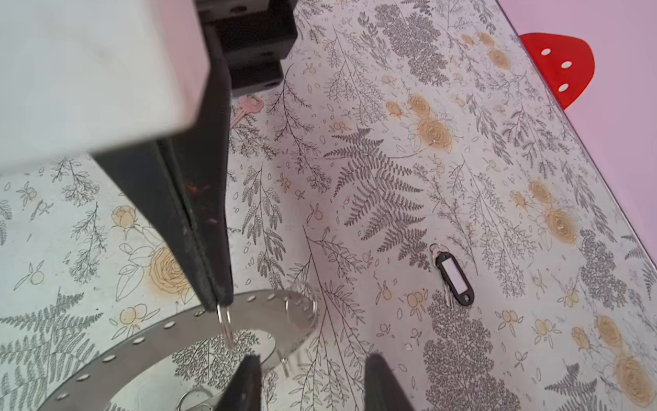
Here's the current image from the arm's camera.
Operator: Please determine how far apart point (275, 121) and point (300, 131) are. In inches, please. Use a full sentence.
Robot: In the real scene, point (275, 121) and point (300, 131) are separated by 1.1in, point to point.
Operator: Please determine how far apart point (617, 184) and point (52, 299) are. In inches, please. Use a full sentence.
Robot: In the real scene, point (617, 184) and point (52, 299) are separated by 25.4in, point to point.
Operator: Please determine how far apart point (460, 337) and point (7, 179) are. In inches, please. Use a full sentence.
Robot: In the real scene, point (460, 337) and point (7, 179) are separated by 15.3in, point to point.
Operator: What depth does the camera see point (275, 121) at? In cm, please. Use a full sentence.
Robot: The camera sees point (275, 121) at a depth of 36.0cm.
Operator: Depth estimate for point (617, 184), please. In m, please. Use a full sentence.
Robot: Point (617, 184) appears at a camera distance of 0.498m.
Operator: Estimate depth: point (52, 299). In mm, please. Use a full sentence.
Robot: The camera is separated from point (52, 299) by 237mm.
